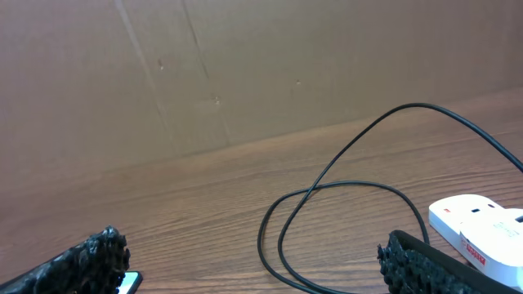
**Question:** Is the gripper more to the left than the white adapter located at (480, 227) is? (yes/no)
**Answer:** yes

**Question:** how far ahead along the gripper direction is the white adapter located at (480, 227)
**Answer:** The white adapter located at (480, 227) is 11 centimetres ahead.

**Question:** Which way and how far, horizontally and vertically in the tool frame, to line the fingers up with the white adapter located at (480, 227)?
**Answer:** In the gripper frame, pointing the fingers straight at the white adapter located at (480, 227) calls for a shift of 19 centimetres to the right and 9 centimetres down.

